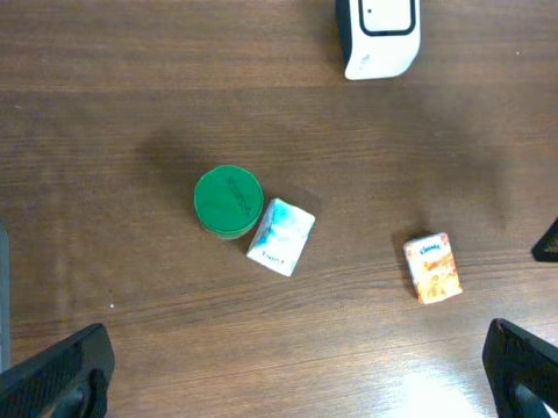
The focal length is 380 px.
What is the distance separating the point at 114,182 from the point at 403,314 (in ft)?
1.230

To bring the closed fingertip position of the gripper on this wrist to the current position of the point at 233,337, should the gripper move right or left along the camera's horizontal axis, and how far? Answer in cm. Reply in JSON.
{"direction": "left", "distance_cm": 5.5}

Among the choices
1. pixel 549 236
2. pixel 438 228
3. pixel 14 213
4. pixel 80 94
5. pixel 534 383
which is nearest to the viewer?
pixel 534 383

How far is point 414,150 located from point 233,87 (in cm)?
25.0

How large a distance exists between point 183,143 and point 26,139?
0.166 metres

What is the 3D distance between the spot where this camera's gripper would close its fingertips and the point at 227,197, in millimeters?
279

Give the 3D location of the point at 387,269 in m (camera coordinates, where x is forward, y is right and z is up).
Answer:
(0.463, 0.136, -0.076)

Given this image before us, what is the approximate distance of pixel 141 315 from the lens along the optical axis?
1.362ft

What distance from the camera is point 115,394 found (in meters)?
0.399

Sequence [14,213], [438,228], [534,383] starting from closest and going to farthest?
[534,383] → [14,213] → [438,228]

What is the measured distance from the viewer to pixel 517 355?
78mm

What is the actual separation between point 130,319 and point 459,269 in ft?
1.318

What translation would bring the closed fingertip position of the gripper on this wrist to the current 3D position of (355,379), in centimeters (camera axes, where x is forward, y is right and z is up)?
(34.2, 8.5, -16.6)

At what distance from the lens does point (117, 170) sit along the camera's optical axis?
1.429ft

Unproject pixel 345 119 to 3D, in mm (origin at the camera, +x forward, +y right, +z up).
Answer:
(488, 88, 117)

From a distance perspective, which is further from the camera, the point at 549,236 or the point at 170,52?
the point at 170,52

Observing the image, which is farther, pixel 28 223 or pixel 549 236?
pixel 28 223

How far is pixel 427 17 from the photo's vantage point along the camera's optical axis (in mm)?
533

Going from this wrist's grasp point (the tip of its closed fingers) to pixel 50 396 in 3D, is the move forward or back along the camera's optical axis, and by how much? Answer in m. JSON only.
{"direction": "back", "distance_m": 0.020}

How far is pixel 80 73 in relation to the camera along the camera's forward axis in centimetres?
44.7

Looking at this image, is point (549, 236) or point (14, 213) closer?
point (549, 236)

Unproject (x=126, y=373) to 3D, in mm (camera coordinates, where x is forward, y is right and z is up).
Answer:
(404, -160, -173)

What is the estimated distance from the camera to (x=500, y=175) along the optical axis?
509 millimetres

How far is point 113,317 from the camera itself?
0.411 meters

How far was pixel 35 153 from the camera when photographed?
0.426 m

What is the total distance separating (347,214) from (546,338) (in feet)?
1.056

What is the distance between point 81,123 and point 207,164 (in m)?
0.146
